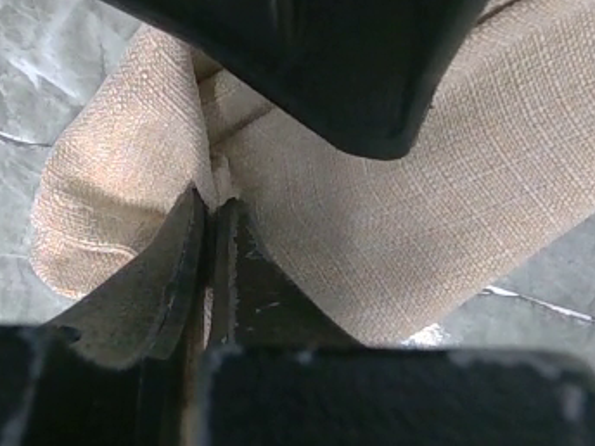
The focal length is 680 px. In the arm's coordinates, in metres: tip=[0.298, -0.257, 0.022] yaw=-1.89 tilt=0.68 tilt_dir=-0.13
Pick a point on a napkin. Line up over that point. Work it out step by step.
Napkin: pixel (509, 97)
Going straight down, the gripper lands at: (229, 198)
Error right in the image ≈ 0.058 m
Error up in the image ≈ 0.029 m
Image right, in the arm's axes = (cos(yaw), sin(yaw)) = (cos(-1.89), sin(-1.89)) = (-0.314, -0.949)
Image up, in the arm's axes = (-sin(yaw), cos(yaw)) = (0.949, -0.314)
Move = error right × image right + error up × image up = 0.058 × (-0.314, -0.949) + 0.029 × (0.949, -0.314) = (0.009, -0.064) m
Goal = tip + move = (0.298, -0.257) + (0.009, -0.064) = (0.307, -0.321) m
Length of the move = √(0.009² + (-0.064)²) = 0.065 m
Lined up before moving (within 0.02 m)? 0.065 ≥ 0.02, so no
